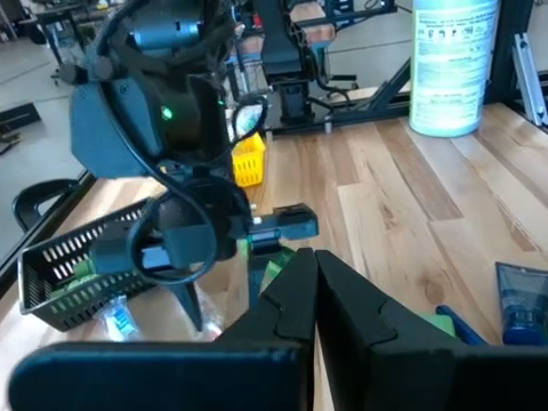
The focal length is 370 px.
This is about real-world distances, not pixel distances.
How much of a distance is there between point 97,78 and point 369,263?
0.294m

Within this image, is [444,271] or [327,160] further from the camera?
[327,160]

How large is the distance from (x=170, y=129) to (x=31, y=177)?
10.734ft

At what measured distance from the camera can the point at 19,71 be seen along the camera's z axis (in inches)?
197.74

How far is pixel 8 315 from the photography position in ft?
1.336

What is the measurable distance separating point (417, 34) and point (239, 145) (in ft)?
0.999

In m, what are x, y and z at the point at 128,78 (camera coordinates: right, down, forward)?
(-0.083, -0.072, 0.212)

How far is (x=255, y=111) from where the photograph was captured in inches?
23.62

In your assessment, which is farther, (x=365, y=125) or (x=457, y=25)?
(x=365, y=125)

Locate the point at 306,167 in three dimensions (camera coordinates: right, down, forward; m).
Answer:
(0.051, -0.059, 0.574)

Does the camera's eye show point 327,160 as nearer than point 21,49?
Yes

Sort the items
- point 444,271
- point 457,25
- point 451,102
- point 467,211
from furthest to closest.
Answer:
1. point 451,102
2. point 457,25
3. point 467,211
4. point 444,271

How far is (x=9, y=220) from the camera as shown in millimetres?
2403

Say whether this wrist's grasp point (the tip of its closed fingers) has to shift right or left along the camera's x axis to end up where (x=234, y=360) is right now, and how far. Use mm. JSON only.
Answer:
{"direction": "left", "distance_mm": 16}

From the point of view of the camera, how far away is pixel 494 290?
32.5 centimetres

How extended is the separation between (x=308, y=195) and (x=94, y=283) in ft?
0.920

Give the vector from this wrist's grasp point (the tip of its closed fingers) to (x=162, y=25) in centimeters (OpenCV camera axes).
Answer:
(-8.1, -13.2, 12.2)

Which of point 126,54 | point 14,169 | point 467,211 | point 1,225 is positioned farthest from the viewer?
point 14,169

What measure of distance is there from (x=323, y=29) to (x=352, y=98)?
1.159 meters

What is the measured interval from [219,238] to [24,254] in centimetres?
28.0

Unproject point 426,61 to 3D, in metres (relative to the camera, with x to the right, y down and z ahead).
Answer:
(0.219, -0.207, 0.525)

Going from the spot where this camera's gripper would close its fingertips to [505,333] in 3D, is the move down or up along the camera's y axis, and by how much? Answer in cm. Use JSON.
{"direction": "down", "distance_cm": 7.6}

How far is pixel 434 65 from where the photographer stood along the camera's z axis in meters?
0.521

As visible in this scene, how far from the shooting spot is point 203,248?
254 millimetres

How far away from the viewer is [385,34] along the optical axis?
3937mm

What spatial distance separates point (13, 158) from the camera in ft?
11.007

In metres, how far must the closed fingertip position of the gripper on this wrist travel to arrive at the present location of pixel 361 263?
0.289
